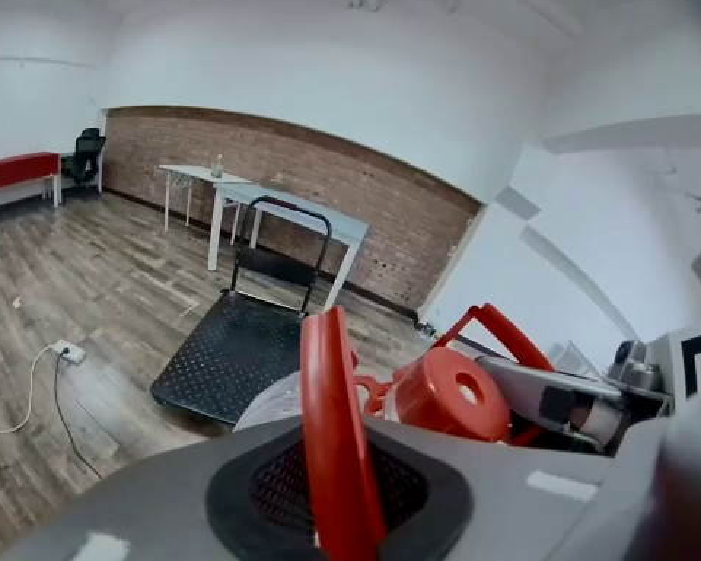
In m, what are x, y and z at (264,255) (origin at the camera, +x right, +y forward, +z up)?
(-0.496, 1.209, 0.150)

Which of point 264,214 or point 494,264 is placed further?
point 264,214

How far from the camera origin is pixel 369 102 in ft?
5.467

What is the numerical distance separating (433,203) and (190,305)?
2219 mm

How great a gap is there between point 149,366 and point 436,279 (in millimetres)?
2446

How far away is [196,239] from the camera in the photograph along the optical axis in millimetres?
2062

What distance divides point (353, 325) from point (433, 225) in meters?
1.237

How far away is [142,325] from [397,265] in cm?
219.2

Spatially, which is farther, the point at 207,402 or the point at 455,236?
the point at 455,236

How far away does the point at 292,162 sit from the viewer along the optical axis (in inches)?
80.12

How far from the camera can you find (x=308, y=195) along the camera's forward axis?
2.138 metres

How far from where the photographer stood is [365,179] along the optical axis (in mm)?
2025

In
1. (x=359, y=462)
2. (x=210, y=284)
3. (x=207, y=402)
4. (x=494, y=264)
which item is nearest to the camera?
(x=359, y=462)

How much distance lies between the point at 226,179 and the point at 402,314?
2263mm

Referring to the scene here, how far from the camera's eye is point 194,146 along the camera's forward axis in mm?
2022

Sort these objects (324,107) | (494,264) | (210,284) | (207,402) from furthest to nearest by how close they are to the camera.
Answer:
1. (494,264)
2. (324,107)
3. (210,284)
4. (207,402)

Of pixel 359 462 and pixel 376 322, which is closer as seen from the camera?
pixel 359 462

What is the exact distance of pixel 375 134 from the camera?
176.8 centimetres

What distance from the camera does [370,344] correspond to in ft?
5.655

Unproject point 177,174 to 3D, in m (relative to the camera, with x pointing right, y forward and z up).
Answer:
(-2.064, 2.085, 1.366)

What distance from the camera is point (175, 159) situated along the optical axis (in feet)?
6.845

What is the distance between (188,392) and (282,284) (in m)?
1.394

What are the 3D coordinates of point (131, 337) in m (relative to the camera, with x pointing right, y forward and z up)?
(-1.200, 0.840, -0.290)
